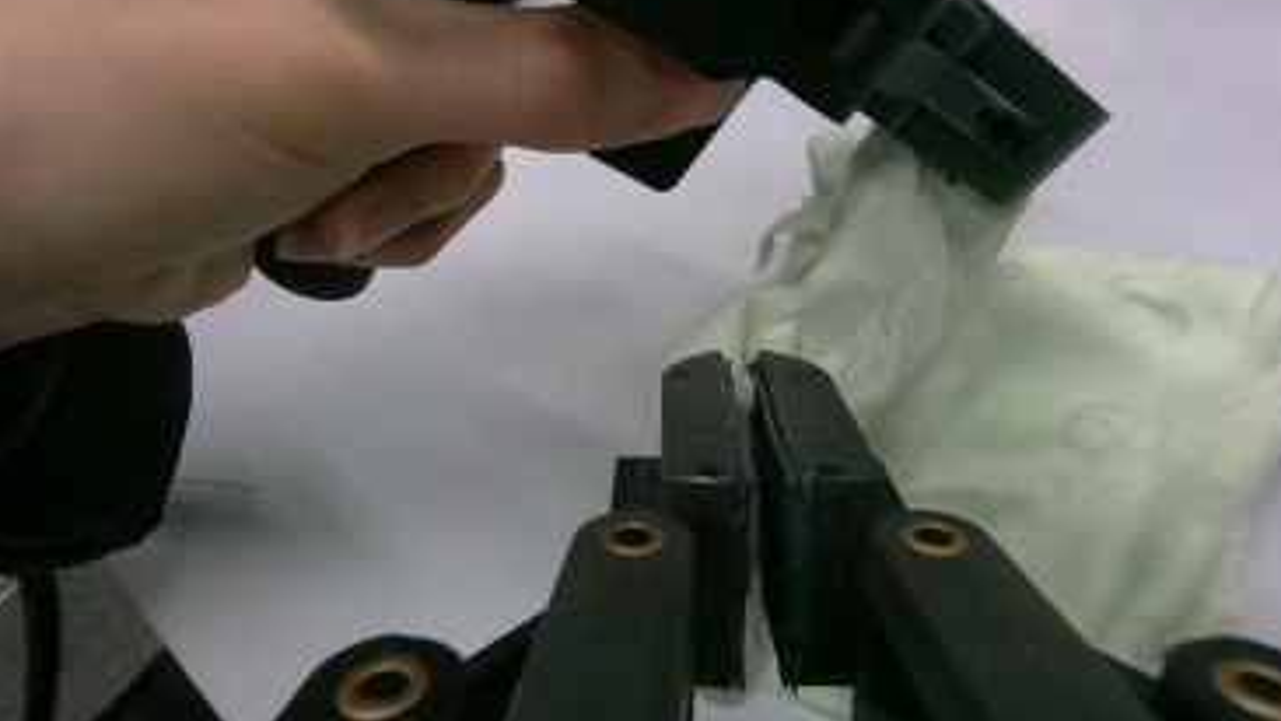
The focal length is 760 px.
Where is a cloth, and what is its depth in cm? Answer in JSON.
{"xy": [1079, 386], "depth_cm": 15.8}
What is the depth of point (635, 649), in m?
0.066
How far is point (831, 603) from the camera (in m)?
0.088
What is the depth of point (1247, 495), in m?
0.136
